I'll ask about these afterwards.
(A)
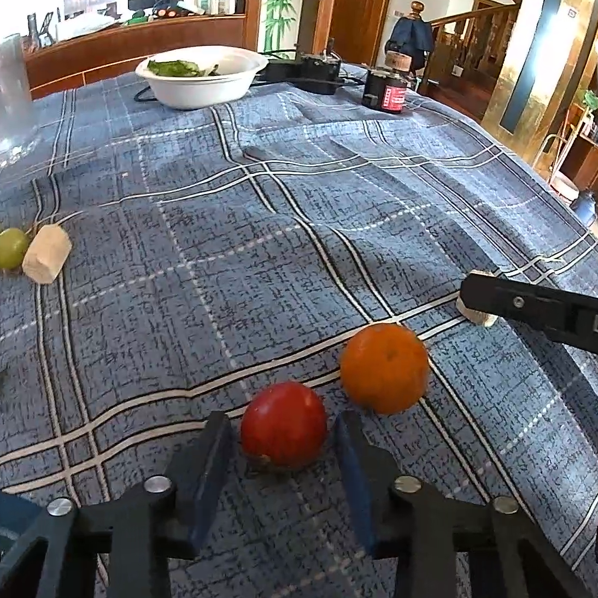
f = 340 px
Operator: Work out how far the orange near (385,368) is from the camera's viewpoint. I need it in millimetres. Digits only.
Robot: 117
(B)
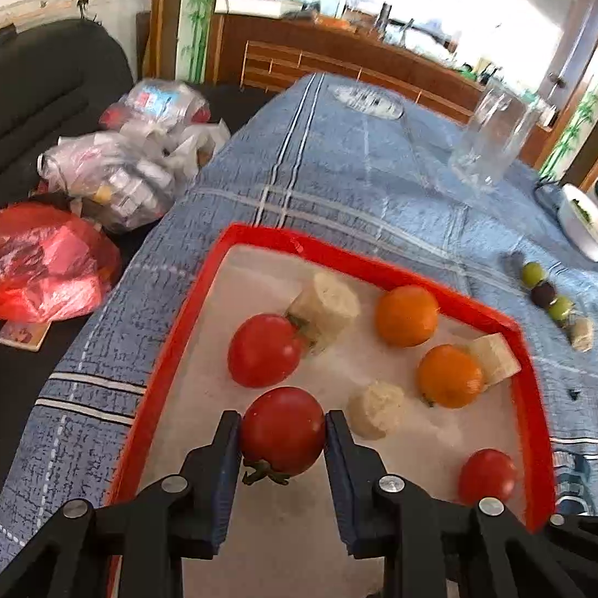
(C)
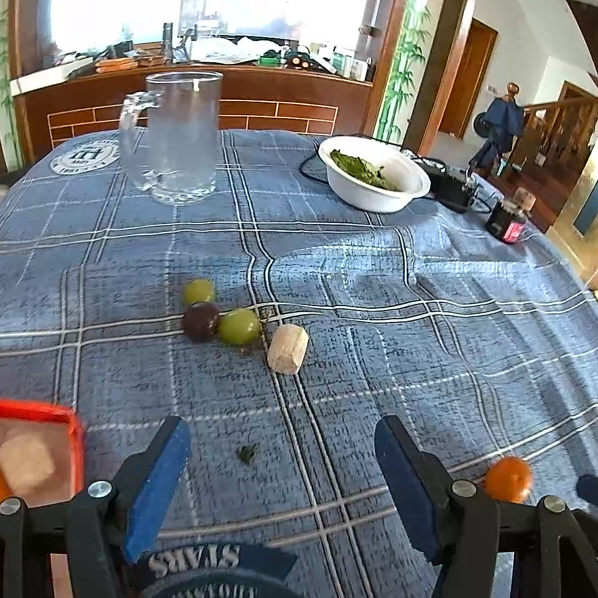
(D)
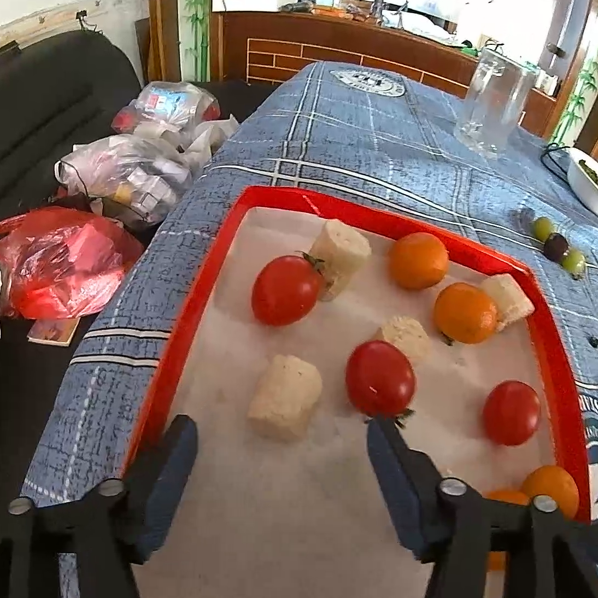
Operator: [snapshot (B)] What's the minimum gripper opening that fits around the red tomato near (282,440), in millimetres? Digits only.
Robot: 28
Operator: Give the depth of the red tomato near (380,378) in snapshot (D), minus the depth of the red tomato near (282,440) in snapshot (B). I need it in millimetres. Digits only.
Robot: 23
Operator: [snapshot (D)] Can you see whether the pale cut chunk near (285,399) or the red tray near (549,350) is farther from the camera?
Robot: red tray
